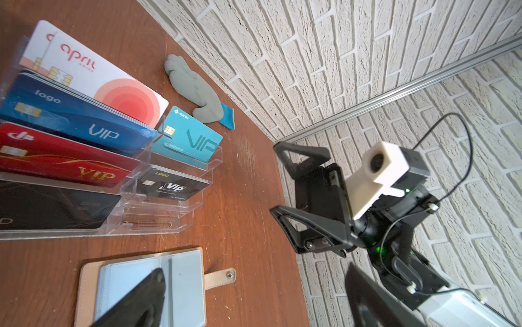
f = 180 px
Rebuilding this photo as paper cutout layers, should the teal credit card at (187, 138) be placed in front of the red VIP card at (62, 159)? Answer: no
Towing the teal credit card at (187, 138) and the black credit card at (57, 214) away from the lens together, is the teal credit card at (187, 138) the trailing one? Answer: no
Would shifting the black credit card at (57, 214) a little to the right in the picture bring it closer to the teal credit card at (187, 138) there? Answer: yes
From which side should air be blown at the black credit card at (57, 214) to move it away from the photo's middle, left or right? Answer: right
